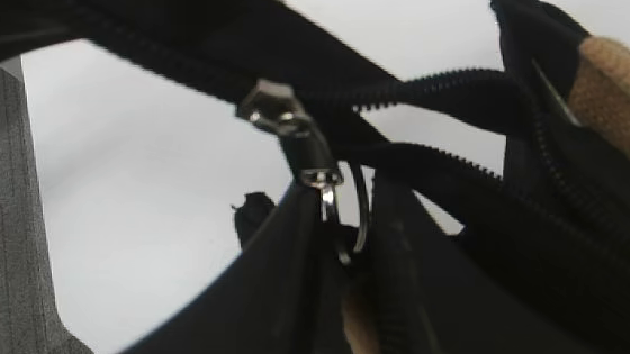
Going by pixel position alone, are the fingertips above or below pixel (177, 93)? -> below
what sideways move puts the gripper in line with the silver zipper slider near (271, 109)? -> 1.4 cm left
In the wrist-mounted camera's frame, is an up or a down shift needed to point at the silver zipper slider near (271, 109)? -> up
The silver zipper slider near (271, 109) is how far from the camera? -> approximately 10.2 cm
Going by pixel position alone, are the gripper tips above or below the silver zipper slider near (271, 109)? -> below
